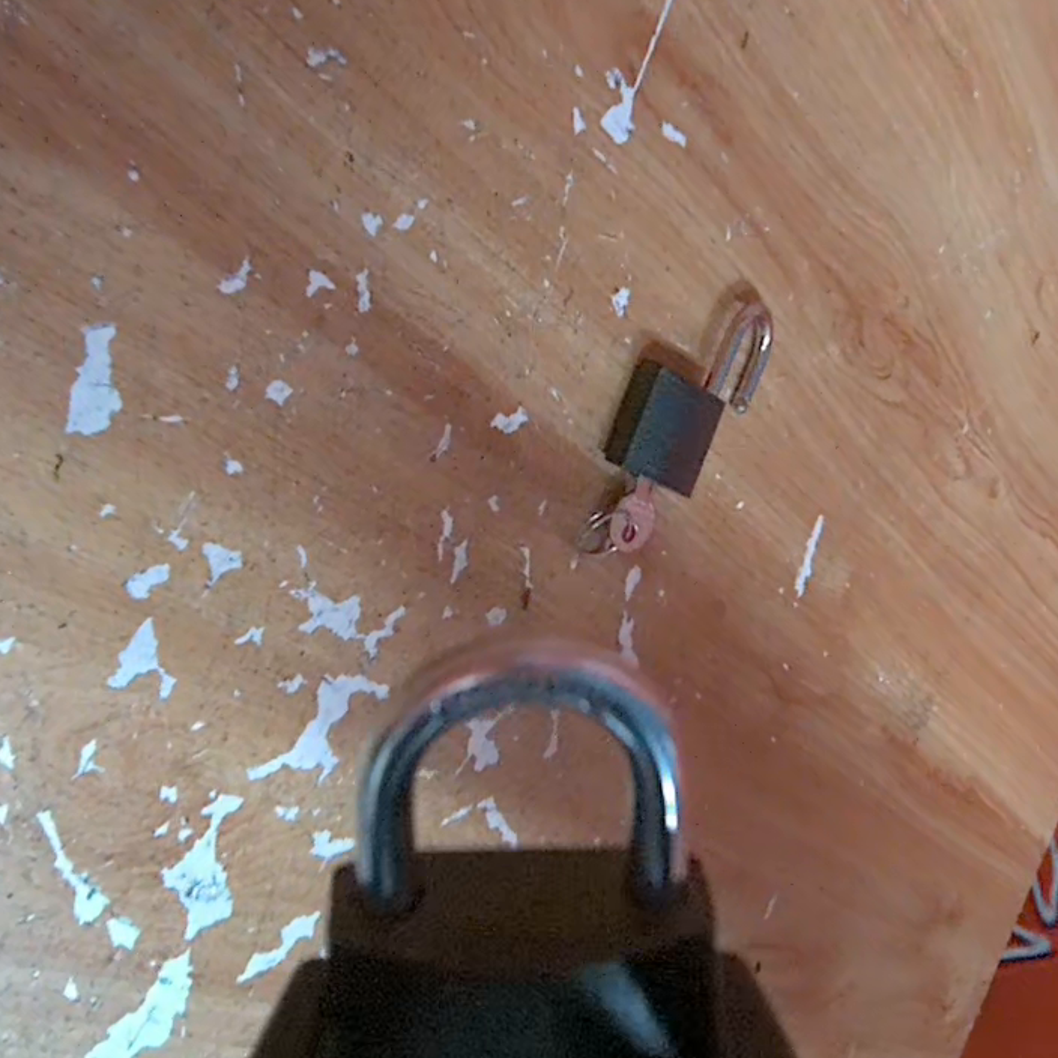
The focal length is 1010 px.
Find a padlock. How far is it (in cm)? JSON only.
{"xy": [522, 971], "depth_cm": 8.1}
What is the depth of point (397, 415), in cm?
23.4
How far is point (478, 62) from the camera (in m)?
0.226
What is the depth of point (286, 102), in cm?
20.0
